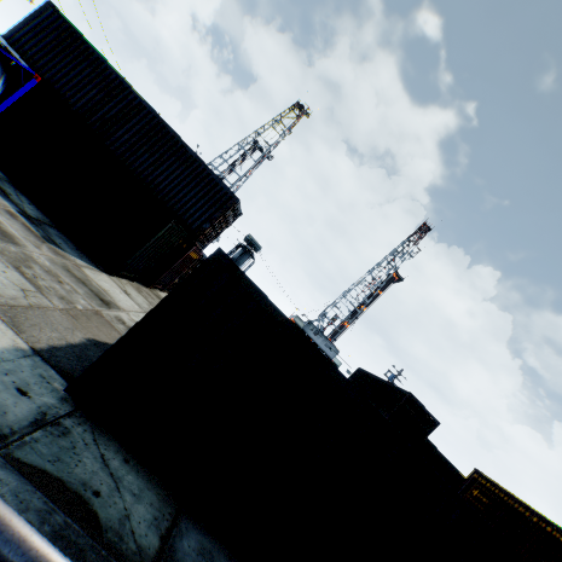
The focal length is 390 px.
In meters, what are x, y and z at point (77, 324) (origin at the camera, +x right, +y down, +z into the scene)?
(-4.06, 0.93, 8.16)

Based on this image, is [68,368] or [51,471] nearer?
[51,471]

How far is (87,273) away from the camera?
12038 mm

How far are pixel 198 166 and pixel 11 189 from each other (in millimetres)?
8030

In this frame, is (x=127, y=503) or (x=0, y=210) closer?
(x=127, y=503)

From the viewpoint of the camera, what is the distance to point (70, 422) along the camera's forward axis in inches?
204

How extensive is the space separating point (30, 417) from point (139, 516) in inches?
68.1

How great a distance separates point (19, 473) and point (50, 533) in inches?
27.2

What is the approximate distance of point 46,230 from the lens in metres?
12.4

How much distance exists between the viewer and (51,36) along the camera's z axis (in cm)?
1942

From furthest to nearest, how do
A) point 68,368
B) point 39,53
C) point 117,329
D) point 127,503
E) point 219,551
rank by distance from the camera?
point 39,53
point 117,329
point 68,368
point 219,551
point 127,503

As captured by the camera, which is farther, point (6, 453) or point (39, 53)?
point (39, 53)

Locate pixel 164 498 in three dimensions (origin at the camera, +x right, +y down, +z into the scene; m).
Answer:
(-1.60, 3.06, 5.35)

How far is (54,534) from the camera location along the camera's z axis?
354 centimetres

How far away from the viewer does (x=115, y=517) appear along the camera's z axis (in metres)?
4.30

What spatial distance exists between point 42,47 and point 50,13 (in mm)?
1596

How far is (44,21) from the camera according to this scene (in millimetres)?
19487

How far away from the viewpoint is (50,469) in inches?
165

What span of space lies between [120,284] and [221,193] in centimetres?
701

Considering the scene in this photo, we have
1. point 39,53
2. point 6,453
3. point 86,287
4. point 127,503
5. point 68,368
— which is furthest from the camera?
point 39,53

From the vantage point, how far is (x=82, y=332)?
799 cm

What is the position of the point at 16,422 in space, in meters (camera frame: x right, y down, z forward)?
(-2.88, 1.58, 4.41)

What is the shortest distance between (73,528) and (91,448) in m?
1.37
